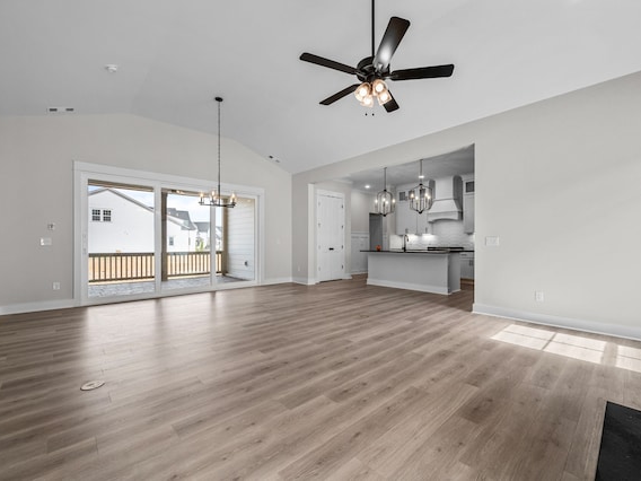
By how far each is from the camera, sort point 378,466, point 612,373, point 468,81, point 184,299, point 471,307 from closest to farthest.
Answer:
point 378,466
point 612,373
point 468,81
point 471,307
point 184,299

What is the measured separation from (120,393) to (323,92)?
4.68m

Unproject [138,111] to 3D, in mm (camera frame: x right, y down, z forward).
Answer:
(-3435, -2446, 5800)

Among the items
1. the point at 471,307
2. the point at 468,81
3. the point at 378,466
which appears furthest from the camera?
the point at 471,307

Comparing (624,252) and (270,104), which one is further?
(270,104)

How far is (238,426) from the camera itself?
1.93m

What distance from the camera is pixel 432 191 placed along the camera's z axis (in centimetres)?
932

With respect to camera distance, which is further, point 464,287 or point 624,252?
point 464,287

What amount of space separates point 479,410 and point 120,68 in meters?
5.77

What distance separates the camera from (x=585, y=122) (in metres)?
3.63

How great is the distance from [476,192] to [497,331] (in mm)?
2154

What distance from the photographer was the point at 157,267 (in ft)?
20.5

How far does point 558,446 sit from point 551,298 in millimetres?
2882

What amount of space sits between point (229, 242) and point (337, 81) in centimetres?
521

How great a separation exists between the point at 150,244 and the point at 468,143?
629 centimetres

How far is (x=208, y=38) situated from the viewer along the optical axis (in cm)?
388

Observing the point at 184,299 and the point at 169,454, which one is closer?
the point at 169,454

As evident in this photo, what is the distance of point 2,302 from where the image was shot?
480cm

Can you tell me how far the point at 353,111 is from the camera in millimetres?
5284

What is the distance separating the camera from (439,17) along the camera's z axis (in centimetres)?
335

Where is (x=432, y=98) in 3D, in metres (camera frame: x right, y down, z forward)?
(1.71, -2.14, 4.45)

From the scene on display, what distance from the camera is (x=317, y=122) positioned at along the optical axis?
581cm

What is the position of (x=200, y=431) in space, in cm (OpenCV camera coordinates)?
(-74, 119, 188)
